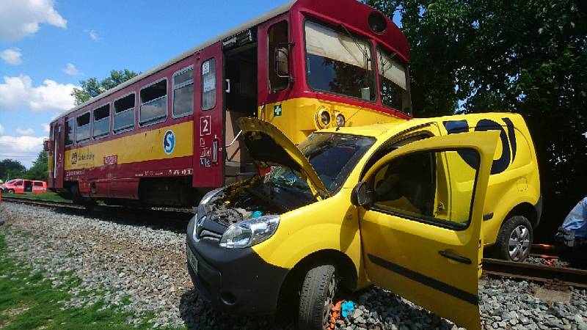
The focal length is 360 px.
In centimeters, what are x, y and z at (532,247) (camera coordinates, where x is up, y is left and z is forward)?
(-126, -365, 551)

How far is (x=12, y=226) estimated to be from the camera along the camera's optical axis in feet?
33.6

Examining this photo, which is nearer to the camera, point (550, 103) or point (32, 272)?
point (32, 272)

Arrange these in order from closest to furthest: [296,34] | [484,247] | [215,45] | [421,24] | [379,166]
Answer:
[379,166] → [484,247] → [296,34] → [215,45] → [421,24]

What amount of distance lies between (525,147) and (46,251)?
8070 millimetres

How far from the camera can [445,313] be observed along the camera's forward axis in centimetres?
255

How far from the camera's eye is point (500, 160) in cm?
404

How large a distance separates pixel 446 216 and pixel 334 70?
10.9ft

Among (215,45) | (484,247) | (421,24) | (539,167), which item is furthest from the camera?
(421,24)

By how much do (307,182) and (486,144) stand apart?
4.77 feet

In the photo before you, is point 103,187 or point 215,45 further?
point 103,187

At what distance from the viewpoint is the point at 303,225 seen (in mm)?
2807

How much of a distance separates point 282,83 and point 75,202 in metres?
11.7

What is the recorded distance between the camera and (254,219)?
2.83 m

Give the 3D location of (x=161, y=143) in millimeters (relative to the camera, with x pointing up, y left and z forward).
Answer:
(462, 2810, 7699)

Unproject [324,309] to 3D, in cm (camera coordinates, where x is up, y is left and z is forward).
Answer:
(-113, -24, 281)

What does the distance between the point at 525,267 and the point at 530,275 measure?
9 centimetres

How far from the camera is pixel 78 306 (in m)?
4.07

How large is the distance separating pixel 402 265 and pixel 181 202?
5.81 m

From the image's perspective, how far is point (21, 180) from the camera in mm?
35531

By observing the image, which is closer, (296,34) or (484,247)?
(484,247)

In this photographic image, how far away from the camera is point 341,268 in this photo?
3.16m

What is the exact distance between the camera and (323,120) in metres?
5.25
